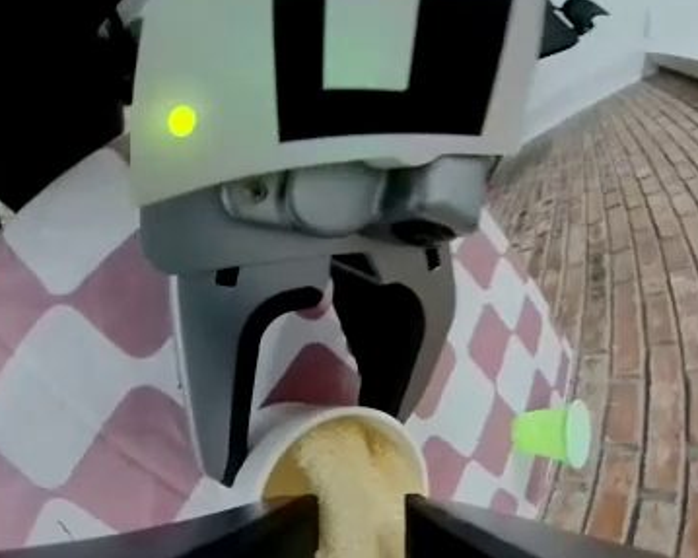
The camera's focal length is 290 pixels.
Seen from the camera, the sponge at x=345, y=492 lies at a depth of 97 millimeters.
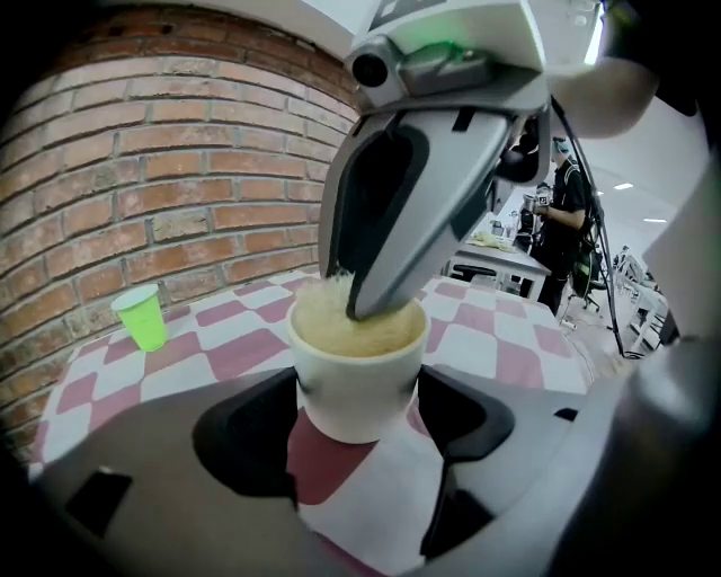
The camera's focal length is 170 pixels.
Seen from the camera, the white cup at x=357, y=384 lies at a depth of 55 millimeters.
